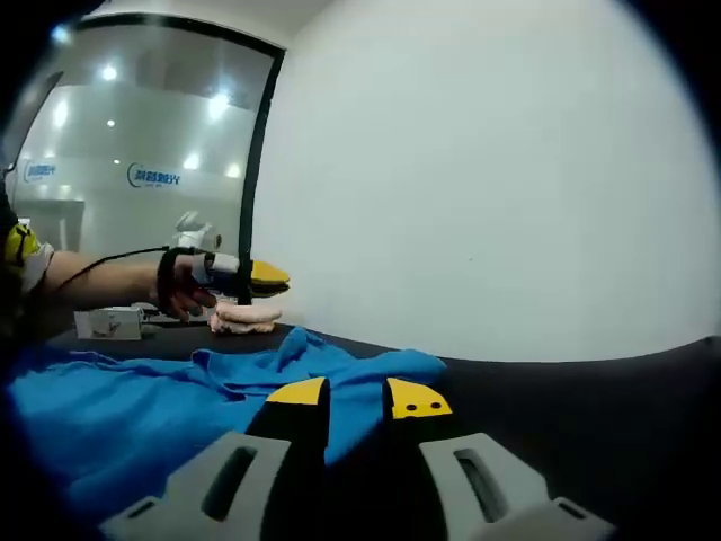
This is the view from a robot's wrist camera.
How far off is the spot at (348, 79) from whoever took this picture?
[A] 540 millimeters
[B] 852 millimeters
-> A
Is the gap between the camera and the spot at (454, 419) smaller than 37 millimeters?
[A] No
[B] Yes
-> A
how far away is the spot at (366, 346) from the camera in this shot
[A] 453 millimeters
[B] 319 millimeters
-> A
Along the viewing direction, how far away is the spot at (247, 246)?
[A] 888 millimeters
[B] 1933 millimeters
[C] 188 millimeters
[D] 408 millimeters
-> A
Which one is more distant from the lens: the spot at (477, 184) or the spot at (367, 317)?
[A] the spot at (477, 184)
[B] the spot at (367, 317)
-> B
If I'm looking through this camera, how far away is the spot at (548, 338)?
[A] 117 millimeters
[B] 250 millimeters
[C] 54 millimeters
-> B
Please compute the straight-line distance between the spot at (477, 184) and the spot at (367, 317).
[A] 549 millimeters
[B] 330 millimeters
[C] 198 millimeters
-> B
